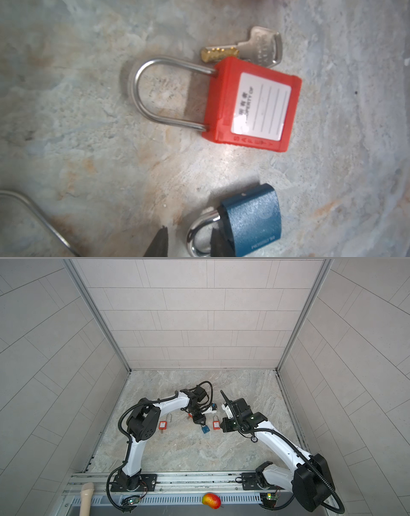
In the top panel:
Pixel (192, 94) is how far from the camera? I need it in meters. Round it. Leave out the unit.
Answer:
0.09
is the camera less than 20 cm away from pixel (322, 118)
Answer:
yes
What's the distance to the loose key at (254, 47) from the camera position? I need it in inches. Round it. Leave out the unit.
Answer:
4
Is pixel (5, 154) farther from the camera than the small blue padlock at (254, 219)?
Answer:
no
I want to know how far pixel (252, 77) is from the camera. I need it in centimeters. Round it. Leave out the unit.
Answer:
8
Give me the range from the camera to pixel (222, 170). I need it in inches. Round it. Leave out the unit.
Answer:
4
